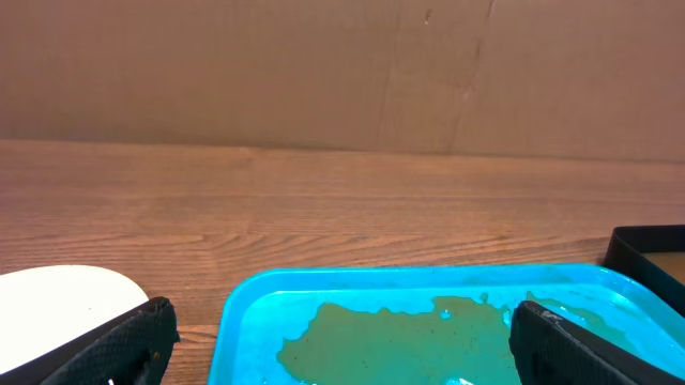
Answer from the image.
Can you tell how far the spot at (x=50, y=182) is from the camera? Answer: Approximately 45.2 cm.
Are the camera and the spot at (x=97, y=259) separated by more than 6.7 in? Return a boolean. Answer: true
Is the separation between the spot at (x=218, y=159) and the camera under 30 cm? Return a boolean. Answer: false
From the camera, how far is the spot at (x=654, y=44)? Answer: About 59.6 cm from the camera.
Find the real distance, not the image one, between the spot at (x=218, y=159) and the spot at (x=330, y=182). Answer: Close to 18.4 cm.
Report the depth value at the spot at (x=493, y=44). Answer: Approximately 56.0 cm.
